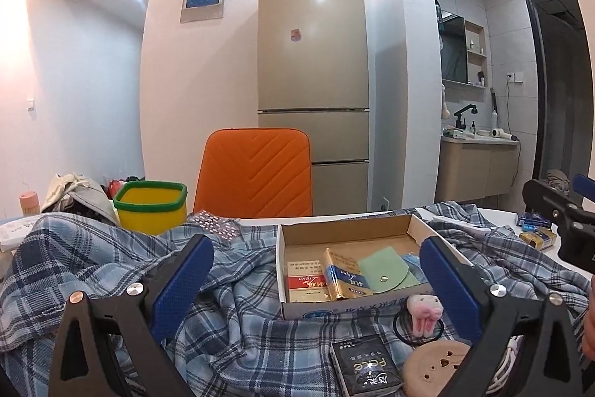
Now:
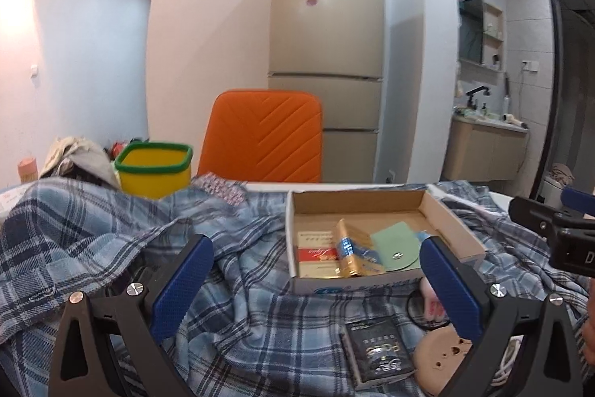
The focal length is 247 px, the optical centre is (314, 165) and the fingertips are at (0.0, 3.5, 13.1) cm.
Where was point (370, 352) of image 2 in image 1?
[357, 367]
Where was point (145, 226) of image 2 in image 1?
[144, 258]
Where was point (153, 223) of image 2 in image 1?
[151, 256]
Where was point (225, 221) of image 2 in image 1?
[219, 254]
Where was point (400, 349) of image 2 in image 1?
[387, 364]
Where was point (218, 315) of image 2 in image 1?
[215, 340]
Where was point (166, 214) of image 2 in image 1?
[164, 248]
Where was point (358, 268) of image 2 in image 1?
[345, 292]
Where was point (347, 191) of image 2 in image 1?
[336, 221]
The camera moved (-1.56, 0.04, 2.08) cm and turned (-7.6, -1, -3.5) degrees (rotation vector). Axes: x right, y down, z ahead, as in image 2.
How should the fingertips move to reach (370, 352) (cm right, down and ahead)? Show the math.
Match in image 1: (357, 367)
Lens distortion: too large to triangulate
Depth by eye ≈ 15.1 cm
Right of the camera ≈ 4.4 cm
Down from the camera ≈ 14.9 cm
Offset = (right, down, depth) − fingertips = (4.4, 14.9, 15.1) − (0.0, 3.5, 13.1) = (4.4, 11.4, 2.0) cm
Between the fingers? no
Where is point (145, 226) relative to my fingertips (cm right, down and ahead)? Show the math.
Match in image 1: (144, 258)
Lens distortion: too large to triangulate
Depth by eye ≈ 19.5 cm
Right of the camera ≈ -16.5 cm
Down from the camera ≈ 6.0 cm
Offset = (right, down, depth) − fingertips = (-16.5, 6.0, 19.5) − (0.0, 3.5, 13.1) = (-16.5, 2.5, 6.4) cm
Between the fingers? no
